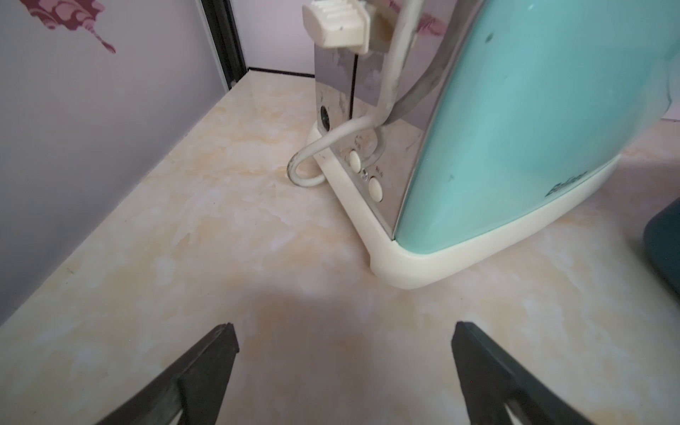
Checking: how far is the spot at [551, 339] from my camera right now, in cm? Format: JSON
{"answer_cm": 15.4}

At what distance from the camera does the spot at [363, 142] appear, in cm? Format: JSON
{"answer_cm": 14.4}

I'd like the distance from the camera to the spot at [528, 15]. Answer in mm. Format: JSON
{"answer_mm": 68}

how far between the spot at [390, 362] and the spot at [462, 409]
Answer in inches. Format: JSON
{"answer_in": 1.7}

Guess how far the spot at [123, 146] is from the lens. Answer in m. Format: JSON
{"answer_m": 0.272}

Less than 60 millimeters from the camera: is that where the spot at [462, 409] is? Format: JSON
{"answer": false}

